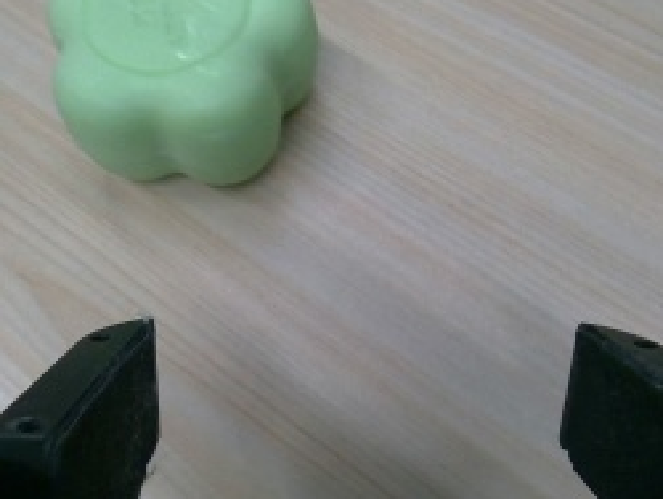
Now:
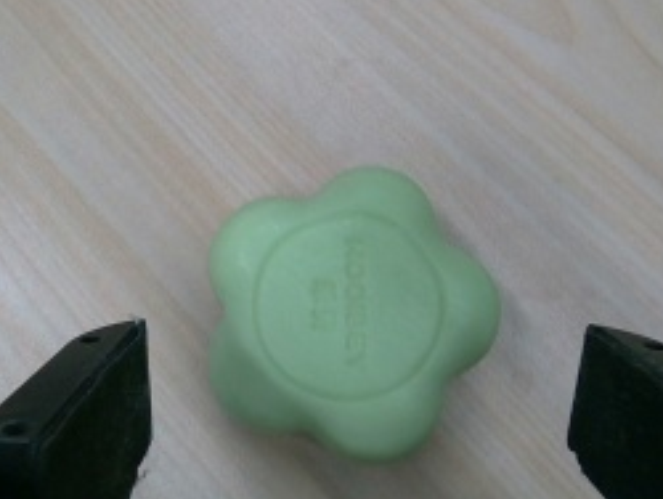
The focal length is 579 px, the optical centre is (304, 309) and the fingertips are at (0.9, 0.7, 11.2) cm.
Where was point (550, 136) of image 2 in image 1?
out of view
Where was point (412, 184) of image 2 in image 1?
out of view
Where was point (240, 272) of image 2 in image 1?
[67, 4]
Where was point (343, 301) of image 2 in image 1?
[160, 1]
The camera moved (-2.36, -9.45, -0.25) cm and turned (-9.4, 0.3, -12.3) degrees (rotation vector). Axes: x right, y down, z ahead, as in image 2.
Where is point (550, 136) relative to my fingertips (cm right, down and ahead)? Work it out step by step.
In image 1: out of view, so can't triangulate
Depth by eye ≈ 16.0 cm
Right of the camera = (x − centre x) × depth ÷ focal length = (550 − 304) × 16.0 ÷ 579 = 6.8 cm
Down from the camera = (y − centre y) × depth ÷ focal length = (136 − 309) × 16.0 ÷ 579 = -4.8 cm
From the fingertips = (right, down, depth) − fingertips = (6.8, -4.8, 16.0) − (0.9, 0.7, 11.2) = (5.9, -5.5, 4.8) cm
Between the fingers? no
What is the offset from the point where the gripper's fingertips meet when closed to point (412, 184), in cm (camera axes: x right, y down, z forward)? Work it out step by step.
In image 1: out of view, so can't triangulate
Depth by eye ≈ 12.8 cm
Right of the camera = (x − centre x) × depth ÷ focal length = (412 − 304) × 12.8 ÷ 579 = 2.4 cm
Down from the camera = (y − centre y) × depth ÷ focal length = (184 − 309) × 12.8 ÷ 579 = -2.8 cm
From the fingertips = (right, down, depth) − fingertips = (2.4, -2.8, 12.8) − (0.9, 0.7, 11.2) = (1.5, -3.5, 1.6) cm
Between the fingers? no
